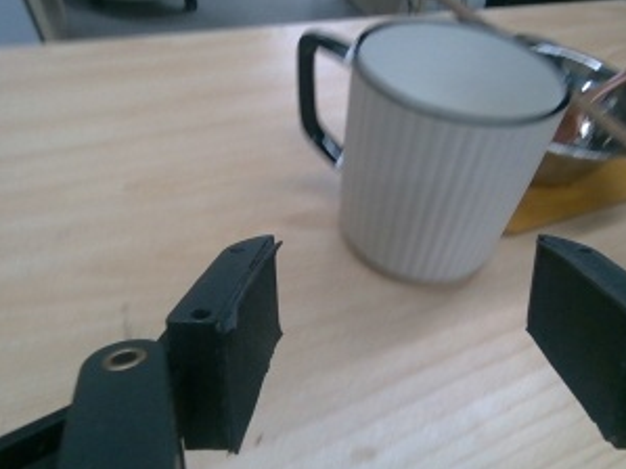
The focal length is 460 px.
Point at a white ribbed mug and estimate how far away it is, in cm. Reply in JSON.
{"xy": [457, 99], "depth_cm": 17.8}
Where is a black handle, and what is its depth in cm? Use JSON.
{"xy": [313, 38], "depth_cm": 21.4}
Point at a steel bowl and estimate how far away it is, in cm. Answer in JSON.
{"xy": [574, 158], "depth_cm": 24.1}
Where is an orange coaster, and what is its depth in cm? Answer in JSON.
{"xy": [618, 183], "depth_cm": 30.1}
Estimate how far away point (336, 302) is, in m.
0.215
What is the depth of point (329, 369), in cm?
19.3
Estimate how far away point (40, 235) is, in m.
0.221
